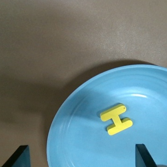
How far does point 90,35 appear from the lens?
192 millimetres

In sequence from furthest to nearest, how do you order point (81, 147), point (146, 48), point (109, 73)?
point (81, 147), point (146, 48), point (109, 73)

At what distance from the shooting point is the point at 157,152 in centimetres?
22.8

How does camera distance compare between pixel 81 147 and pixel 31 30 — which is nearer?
pixel 31 30

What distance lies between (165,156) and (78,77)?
0.506ft

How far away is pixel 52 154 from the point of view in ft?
0.661

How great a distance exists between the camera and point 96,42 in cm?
19.4

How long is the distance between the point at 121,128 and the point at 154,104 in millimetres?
49

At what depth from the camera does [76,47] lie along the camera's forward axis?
195 millimetres

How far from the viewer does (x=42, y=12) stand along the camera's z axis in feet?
0.606

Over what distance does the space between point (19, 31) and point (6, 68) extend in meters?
0.042

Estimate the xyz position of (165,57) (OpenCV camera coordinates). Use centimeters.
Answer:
(9.5, -3.0, 20.2)

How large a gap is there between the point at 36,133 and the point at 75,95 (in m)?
0.076

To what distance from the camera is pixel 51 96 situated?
8.17 inches

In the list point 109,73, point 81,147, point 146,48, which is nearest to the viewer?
point 109,73

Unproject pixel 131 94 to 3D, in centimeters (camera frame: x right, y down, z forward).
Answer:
(5.6, 1.3, 20.6)

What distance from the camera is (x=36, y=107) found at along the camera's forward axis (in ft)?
0.690

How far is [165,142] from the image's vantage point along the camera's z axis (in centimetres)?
22.5

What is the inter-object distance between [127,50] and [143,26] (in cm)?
3.2

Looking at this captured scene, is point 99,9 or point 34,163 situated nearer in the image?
point 99,9

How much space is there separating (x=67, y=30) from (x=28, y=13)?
0.140 ft

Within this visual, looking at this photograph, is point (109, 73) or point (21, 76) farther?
point (21, 76)

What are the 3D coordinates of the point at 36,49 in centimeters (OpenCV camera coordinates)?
(-5.0, -3.6, 19.4)
